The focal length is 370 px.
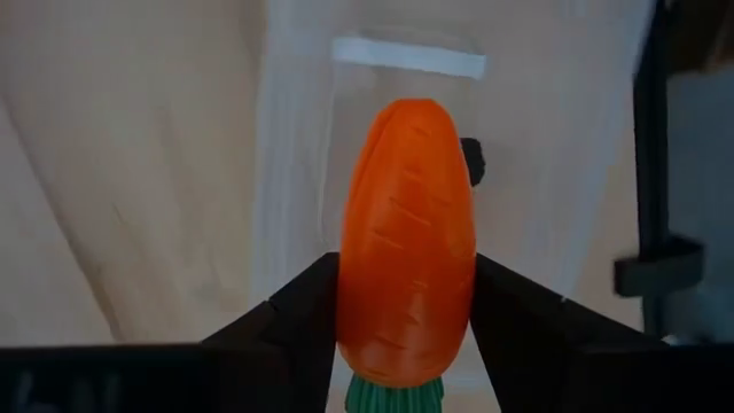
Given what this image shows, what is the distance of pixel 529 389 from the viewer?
71 mm

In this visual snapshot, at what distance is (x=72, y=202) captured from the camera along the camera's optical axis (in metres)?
0.193

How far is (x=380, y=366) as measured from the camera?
92mm

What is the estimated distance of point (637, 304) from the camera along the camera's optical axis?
249 mm

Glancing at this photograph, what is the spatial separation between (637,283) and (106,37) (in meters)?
0.337

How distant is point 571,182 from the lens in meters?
0.225

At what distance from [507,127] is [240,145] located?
0.490 feet

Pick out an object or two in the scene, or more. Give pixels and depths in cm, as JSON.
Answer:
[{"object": "orange toy carrot", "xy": [407, 230], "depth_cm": 8.6}]

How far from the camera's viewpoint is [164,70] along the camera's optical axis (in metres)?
0.185

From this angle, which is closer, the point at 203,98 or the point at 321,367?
the point at 321,367

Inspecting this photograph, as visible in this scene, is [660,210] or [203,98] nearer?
[203,98]

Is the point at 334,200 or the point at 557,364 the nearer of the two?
the point at 557,364

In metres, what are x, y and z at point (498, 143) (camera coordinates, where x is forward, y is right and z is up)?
(0.214, 0.074, 0.038)

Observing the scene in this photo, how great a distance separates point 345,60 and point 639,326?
0.261 metres

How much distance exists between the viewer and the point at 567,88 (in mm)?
212

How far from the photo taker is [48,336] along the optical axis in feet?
0.677

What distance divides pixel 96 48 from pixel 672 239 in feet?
1.159

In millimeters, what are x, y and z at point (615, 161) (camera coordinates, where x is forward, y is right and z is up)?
(226, 151, 30)
